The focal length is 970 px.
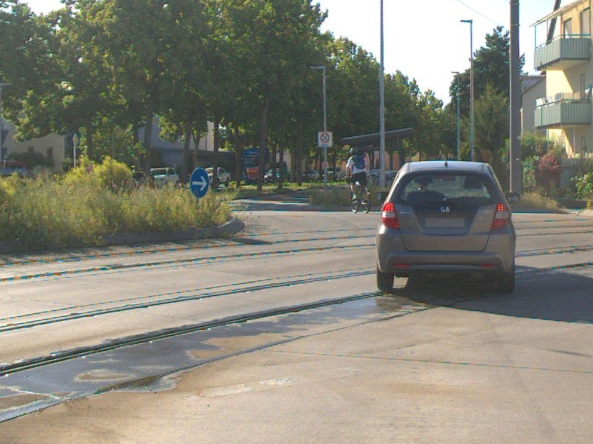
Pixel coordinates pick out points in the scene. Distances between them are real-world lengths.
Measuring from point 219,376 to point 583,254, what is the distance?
9.82 metres

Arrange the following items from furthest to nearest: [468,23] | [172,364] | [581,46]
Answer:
[468,23], [581,46], [172,364]

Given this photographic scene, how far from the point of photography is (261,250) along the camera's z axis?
1681 cm

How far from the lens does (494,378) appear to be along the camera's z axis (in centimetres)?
702

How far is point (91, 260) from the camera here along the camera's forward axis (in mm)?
15467

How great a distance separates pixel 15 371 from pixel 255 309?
10.5ft

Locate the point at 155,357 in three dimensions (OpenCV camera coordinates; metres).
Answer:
(-1.09, 1.02, 7.88)

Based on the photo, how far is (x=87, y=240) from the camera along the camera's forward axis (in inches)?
685

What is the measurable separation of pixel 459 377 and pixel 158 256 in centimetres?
946

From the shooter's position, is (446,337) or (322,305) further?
(322,305)

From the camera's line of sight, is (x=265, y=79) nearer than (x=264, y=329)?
No

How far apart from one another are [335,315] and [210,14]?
48.8m

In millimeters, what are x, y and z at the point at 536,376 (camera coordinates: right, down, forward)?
(1784, 1102, 7113)

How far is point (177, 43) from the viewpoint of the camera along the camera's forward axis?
48.7 meters

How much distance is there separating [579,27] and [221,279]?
34.6 metres

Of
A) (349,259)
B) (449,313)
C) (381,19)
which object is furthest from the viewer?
(381,19)

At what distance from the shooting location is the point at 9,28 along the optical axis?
166 feet

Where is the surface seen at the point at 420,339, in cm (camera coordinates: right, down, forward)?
(111, 99, 857)

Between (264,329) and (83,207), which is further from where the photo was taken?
(83,207)

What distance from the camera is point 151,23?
158ft

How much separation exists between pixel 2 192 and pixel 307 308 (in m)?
9.53

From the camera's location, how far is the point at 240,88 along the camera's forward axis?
5359 cm

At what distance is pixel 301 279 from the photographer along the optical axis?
42.3 feet
